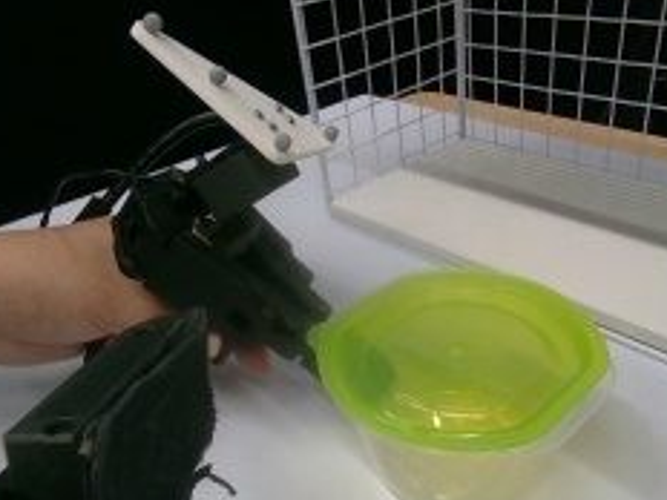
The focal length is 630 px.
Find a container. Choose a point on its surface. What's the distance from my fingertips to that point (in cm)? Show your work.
Where the fingertips would meet: at (436, 354), depth ≈ 11.2 cm
Container: at (467, 363), depth ≈ 24.9 cm
Ahead = object depth - fingertip depth = 24.9 - 11.2 = 13.7 cm
Right of the fingertips ≈ 2.3 cm
Down from the fingertips ≈ 1.2 cm
Total distance = √(ahead² + right² + down²) = √(13.7² + 2.3² + 1.2²) = 13.9 cm
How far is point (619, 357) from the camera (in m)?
0.317
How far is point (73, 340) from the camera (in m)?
0.290
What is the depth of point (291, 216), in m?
0.483
